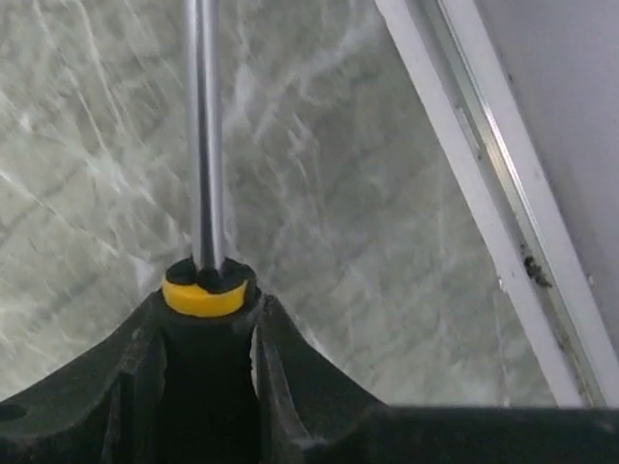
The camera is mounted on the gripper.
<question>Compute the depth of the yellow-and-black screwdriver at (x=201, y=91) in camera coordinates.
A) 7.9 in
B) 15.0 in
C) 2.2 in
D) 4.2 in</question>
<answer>D)</answer>
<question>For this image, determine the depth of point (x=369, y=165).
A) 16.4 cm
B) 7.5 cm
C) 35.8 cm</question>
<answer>A)</answer>
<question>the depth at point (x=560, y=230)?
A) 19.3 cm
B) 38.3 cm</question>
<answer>A)</answer>
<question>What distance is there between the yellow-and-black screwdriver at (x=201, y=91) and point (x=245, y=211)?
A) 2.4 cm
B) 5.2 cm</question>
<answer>B)</answer>
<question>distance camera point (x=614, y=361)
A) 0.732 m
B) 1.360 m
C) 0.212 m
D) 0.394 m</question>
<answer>C)</answer>
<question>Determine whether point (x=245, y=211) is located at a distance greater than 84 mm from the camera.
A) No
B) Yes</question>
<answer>B)</answer>
